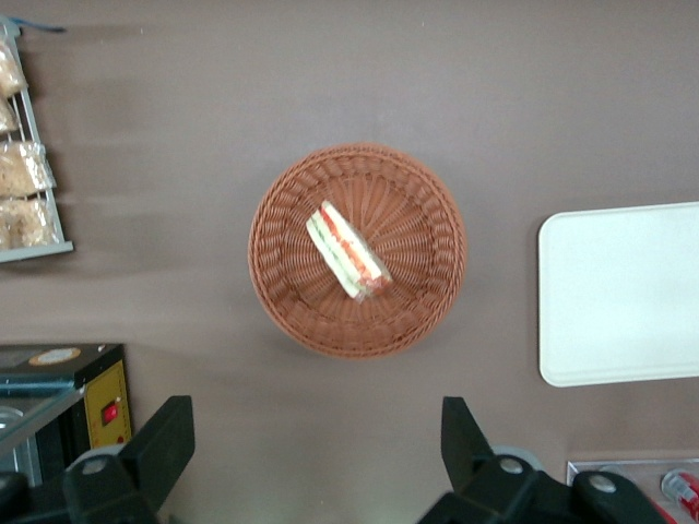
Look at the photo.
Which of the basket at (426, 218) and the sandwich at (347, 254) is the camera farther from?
The basket.
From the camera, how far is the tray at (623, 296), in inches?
24.8 in.
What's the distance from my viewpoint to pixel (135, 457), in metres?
0.112 m.
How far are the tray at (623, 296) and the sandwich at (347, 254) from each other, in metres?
0.431 m.
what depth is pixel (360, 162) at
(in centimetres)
56.3 cm.
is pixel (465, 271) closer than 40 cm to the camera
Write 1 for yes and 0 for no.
0
